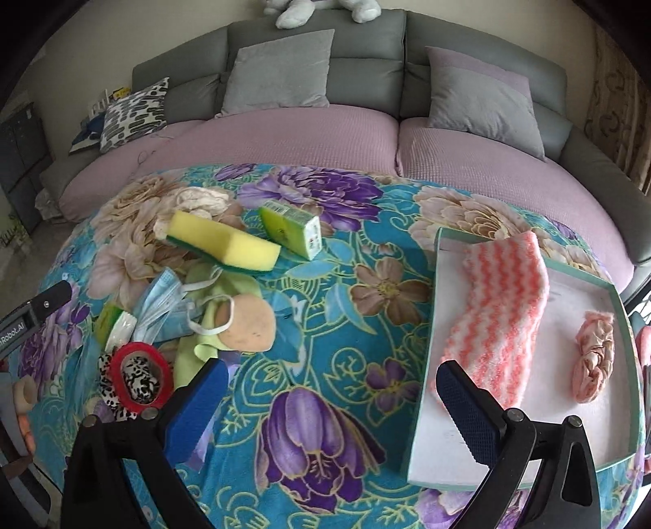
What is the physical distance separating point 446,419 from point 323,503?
0.352 feet

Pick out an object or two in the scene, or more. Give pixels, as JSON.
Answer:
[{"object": "tray", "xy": [423, 407]}]

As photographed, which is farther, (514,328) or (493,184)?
(493,184)

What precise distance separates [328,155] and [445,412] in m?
0.438

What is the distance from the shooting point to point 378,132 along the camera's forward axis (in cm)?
52.9

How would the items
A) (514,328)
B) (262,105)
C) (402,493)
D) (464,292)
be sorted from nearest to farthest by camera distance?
(402,493) → (514,328) → (464,292) → (262,105)

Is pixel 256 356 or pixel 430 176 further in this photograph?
pixel 430 176

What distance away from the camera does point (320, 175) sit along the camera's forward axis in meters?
0.356

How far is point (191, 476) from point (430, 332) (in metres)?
0.214

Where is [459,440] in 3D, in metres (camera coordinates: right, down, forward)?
(0.096, 0.113, 0.141)

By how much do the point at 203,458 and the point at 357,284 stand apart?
201 millimetres

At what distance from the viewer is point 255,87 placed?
61.4 cm

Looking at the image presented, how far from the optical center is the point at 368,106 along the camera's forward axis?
2.365 feet

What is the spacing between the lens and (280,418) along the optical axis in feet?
0.538

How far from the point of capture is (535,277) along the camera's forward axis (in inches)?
6.55

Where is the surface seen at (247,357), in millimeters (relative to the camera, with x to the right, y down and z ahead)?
(-68, 57, 191)

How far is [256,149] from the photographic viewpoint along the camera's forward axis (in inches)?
17.41

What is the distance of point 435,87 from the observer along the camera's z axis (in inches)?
21.18
